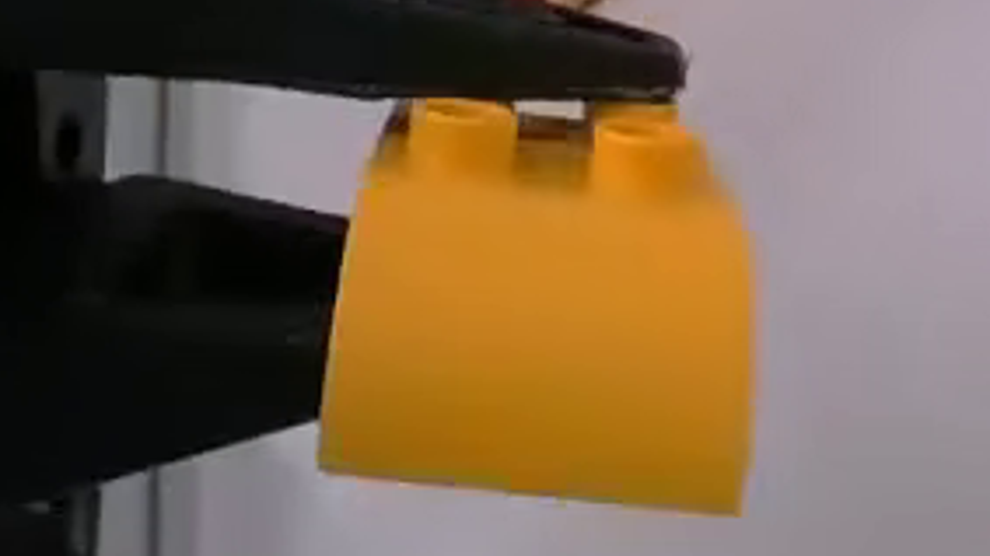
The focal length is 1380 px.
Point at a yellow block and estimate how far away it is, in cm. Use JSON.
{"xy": [547, 274], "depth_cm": 11.0}
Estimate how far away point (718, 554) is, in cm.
32.1
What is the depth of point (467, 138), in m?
0.120
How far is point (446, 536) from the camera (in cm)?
39.2
